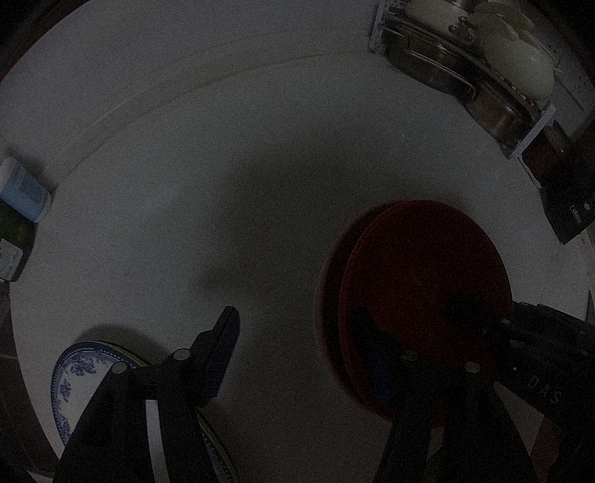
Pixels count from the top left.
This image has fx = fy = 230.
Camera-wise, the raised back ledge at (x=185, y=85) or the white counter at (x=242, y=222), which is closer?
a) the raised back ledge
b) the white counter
b)
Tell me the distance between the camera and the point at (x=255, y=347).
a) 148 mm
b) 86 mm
a)
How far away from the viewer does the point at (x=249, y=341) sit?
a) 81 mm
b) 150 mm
b)
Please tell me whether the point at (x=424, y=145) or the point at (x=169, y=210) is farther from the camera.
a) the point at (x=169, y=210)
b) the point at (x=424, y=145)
b)
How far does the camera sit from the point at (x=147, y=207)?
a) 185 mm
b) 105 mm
a)
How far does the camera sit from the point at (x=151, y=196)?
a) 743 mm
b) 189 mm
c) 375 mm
b)
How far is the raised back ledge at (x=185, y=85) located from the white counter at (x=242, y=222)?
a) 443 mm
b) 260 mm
b)
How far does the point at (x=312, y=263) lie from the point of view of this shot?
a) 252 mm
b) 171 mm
b)
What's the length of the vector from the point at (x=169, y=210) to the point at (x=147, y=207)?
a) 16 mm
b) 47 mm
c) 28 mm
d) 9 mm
c)
